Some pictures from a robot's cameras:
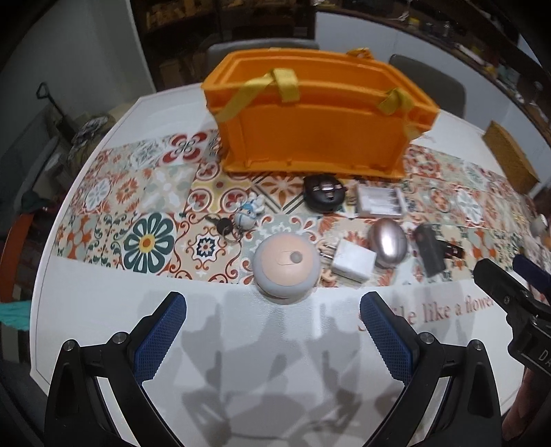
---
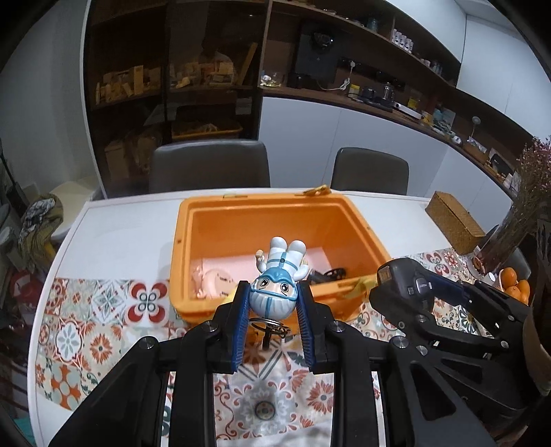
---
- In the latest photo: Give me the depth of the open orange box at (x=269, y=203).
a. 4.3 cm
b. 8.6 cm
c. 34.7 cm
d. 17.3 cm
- c
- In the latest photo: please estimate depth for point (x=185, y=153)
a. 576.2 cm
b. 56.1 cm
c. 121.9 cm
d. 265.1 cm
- b
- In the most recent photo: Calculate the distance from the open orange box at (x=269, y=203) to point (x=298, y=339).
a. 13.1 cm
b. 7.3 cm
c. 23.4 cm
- c
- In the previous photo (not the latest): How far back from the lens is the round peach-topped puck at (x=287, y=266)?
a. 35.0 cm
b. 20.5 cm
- b
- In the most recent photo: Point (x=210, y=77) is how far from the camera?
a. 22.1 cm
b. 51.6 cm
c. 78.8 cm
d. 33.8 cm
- c
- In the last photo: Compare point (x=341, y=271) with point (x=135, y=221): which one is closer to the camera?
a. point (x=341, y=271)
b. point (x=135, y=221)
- a
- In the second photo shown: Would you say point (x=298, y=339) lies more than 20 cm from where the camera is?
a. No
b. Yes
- b
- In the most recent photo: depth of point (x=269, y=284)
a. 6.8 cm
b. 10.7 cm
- b
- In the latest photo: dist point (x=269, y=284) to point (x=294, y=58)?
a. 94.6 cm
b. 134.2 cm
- b
